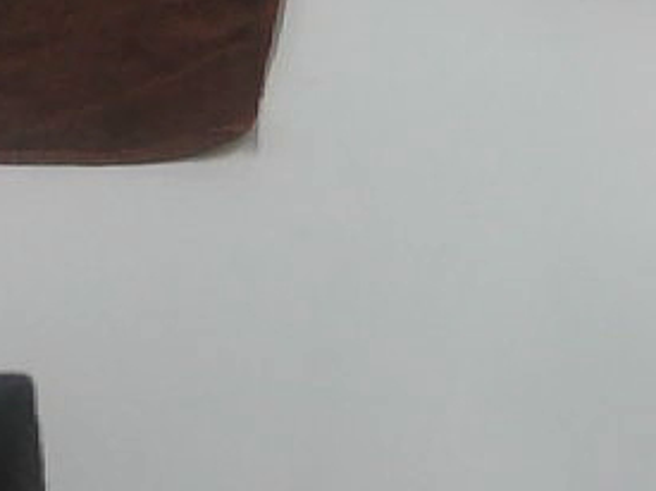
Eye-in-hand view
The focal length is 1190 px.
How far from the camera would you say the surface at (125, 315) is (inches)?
About 16.1 in.

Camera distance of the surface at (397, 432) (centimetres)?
About 37.8 cm.

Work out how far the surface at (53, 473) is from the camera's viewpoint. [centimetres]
About 38.0 cm.

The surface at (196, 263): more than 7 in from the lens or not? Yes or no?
Yes.

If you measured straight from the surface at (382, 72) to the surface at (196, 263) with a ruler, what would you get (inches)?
About 4.3 in.

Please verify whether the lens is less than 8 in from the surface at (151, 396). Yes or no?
No.

